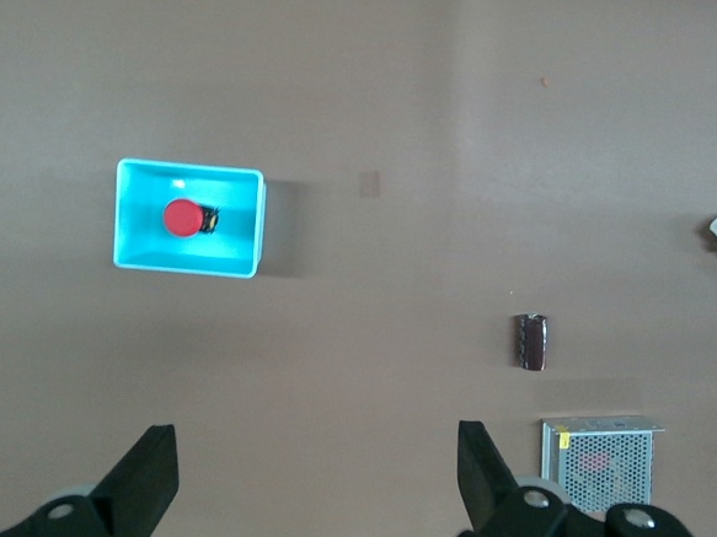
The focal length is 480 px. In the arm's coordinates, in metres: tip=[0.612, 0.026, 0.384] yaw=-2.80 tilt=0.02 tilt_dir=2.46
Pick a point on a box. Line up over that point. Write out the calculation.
Box: at (245, 229)
Spot straight below the gripper: (339, 273)
Offset right in the picture ≈ -0.107 m
Offset up in the picture ≈ 0.053 m
Picture right, in the arm's axes = (cos(yaw), sin(yaw)) = (cos(-2.80), sin(-2.80)) = (-0.942, -0.335)
Picture up, in the arm's axes = (-sin(yaw), cos(yaw)) = (0.335, -0.942)
Move = offset right * picture right + offset up * picture up = -0.107 * (-0.942, -0.335) + 0.053 * (0.335, -0.942) = (0.119, -0.014) m
Target = tip + move = (0.612, 0.026) + (0.119, -0.014) = (0.731, 0.012) m
Length of the move = sqrt(0.119^2 + (-0.014)^2) = 0.120 m
Already lined up (within 0.02 m)? 0.120 >= 0.02, so no
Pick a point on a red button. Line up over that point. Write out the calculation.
Red button: at (181, 218)
Spot straight below the gripper: (339, 273)
Offset right in the picture ≈ -0.152 m
Offset up in the picture ≈ 0.069 m
Picture right, in the arm's axes = (cos(yaw), sin(yaw)) = (cos(-2.80), sin(-2.80)) = (-0.942, -0.335)
Picture up, in the arm's axes = (-sin(yaw), cos(yaw)) = (0.335, -0.942)
Move = offset right * picture right + offset up * picture up = -0.152 * (-0.942, -0.335) + 0.069 * (0.335, -0.942) = (0.166, -0.014) m
Target = tip + move = (0.612, 0.026) + (0.166, -0.014) = (0.778, 0.012) m
Length of the move = sqrt(0.166^2 + (-0.014)^2) = 0.167 m
Already lined up (within 0.02 m)? 0.167 >= 0.02, so no
